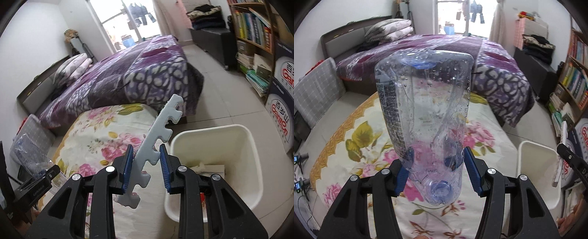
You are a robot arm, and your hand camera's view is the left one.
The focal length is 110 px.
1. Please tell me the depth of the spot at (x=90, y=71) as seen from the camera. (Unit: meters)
1.337 m.
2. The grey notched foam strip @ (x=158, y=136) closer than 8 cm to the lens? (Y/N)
N.
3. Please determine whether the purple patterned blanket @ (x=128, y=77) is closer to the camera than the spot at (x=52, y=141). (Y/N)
Y.
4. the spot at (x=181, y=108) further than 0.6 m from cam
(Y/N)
N.
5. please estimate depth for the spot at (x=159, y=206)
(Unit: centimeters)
18.5 cm.
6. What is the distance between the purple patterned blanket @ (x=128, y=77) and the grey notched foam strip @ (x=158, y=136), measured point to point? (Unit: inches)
17.1 in.
